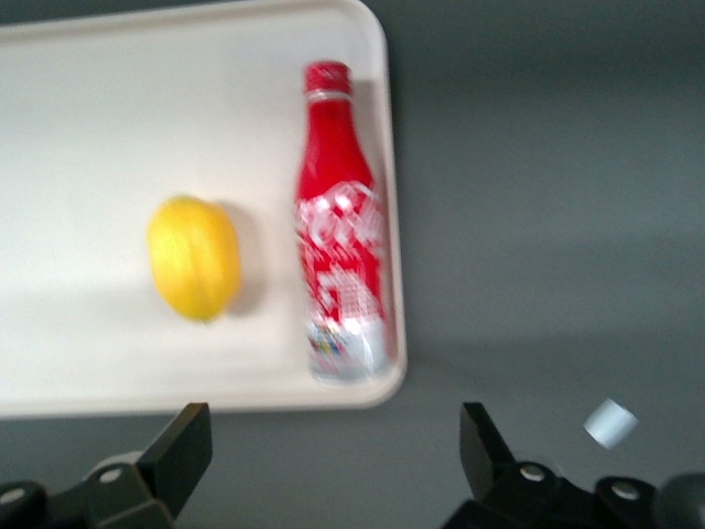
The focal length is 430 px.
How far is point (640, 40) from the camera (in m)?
0.27
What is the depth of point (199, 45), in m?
0.28
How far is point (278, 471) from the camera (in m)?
0.32
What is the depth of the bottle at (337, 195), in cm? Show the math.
Physical size ≈ 18.6 cm
Edge pixels: (332, 61), (345, 380)
Size in the image = √((345 - 332)² + (380 - 61)²) = 319 px
Depth = focal length × physical size / size in the image = 430 × 18.6 / 319 = 25.1 cm
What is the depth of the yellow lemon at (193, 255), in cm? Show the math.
Physical size ≈ 7.6 cm
Edge pixels: (189, 196), (199, 319)
Size in the image = √((199 - 189)² + (319 - 196)²) = 123 px
Depth = focal length × physical size / size in the image = 430 × 7.6 / 123 = 26.6 cm
